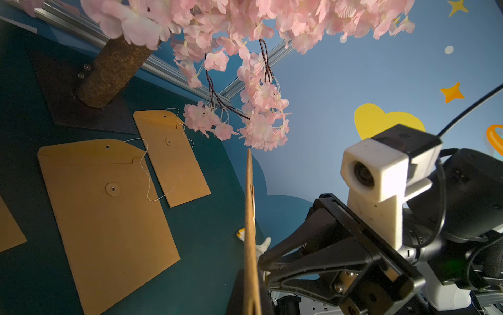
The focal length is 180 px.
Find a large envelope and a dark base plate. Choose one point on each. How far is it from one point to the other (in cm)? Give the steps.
Large envelope: pixel (114, 229), depth ≈ 29.8 cm
Dark base plate: pixel (56, 73), depth ≈ 31.7 cm
Difference in the image plane ≈ 28.2 cm
Depth difference = 31.7 - 29.8 = 1.9 cm
Total distance = √(difference in the image plane² + depth difference²) = √(28.2² + 1.9²) = 28.3 cm
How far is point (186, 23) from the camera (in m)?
0.230
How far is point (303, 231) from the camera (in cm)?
16.8
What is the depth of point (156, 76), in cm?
51.1
